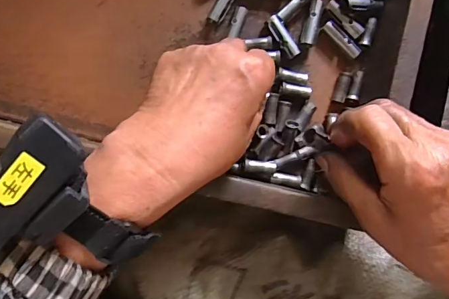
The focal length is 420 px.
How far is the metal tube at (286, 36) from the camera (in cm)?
33.8
